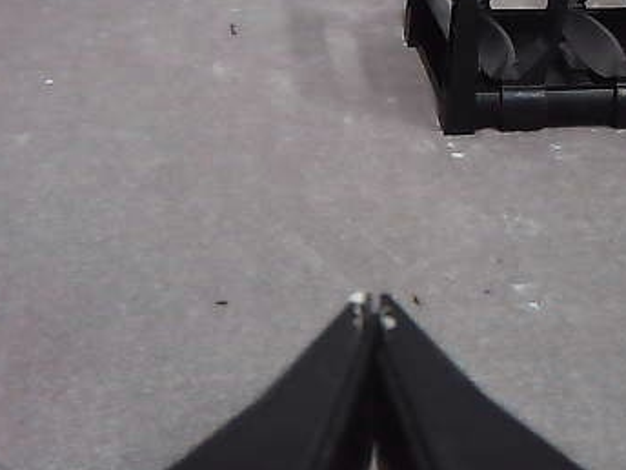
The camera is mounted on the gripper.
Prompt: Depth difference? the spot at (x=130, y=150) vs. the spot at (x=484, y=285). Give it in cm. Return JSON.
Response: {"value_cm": 7.2}

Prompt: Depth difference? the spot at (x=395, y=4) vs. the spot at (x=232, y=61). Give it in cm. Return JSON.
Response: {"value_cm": 7.3}

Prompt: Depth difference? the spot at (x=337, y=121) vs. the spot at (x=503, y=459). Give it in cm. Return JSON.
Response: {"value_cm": 33.2}

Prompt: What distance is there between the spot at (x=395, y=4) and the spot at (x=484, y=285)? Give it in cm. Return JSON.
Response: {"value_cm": 28.1}

